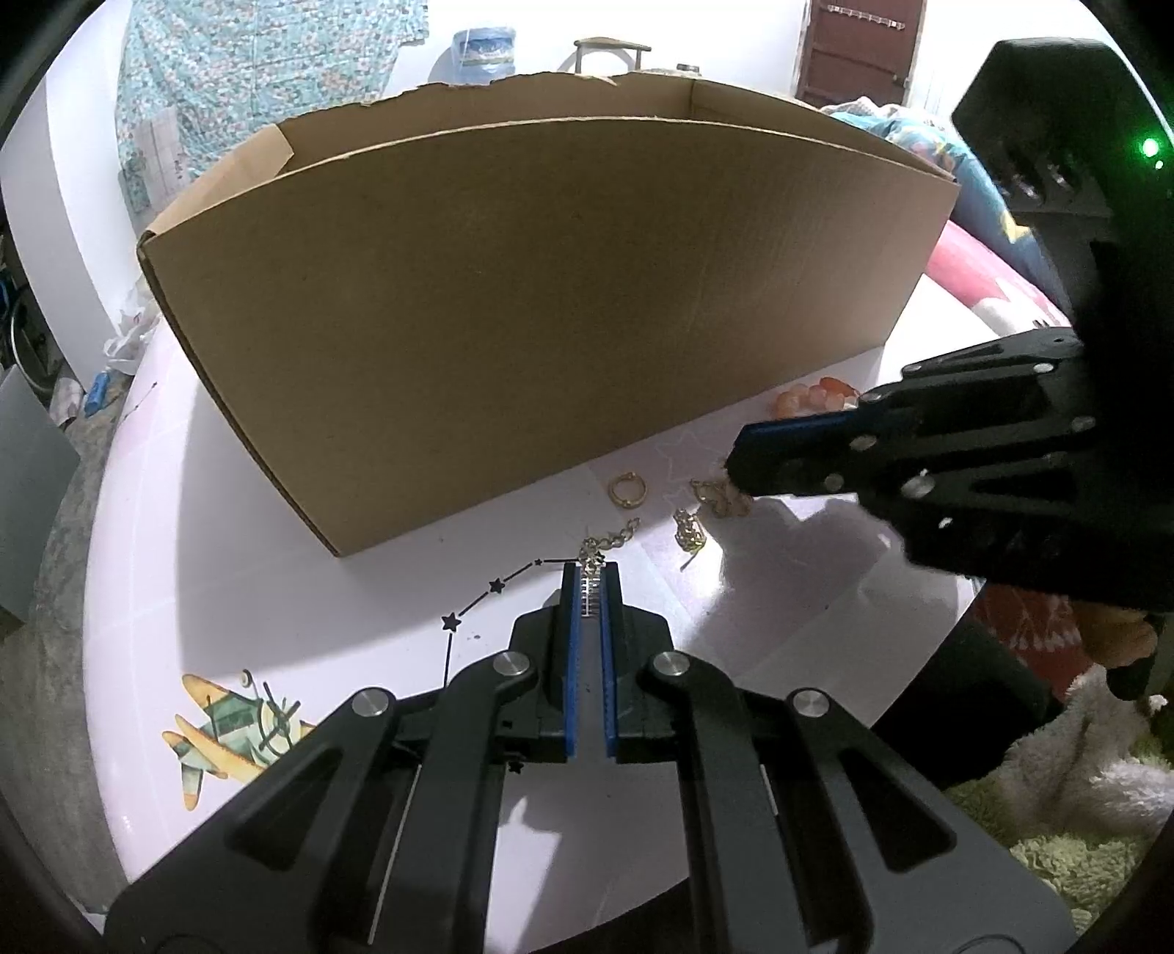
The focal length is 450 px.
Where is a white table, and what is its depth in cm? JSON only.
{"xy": [221, 514], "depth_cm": 13.3}
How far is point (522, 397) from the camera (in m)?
0.117
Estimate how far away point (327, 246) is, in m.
0.061
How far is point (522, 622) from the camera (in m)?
0.096
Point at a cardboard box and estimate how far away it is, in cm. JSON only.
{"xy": [551, 294], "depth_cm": 9.4}
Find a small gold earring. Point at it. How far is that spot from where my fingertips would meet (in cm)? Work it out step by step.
Where the fingertips would meet: pixel (589, 584), depth ≈ 13.1 cm
Small gold earring: pixel (688, 529), depth ≈ 14.5 cm
Forward = object depth - fingertip depth = 14.5 - 13.1 = 1.4 cm
Right of the fingertips ≈ 3.3 cm
Down from the fingertips ≈ -1.4 cm
Straight-line distance = √(forward² + right² + down²) = √(1.4² + 3.3² + (-1.4)²) = 3.8 cm
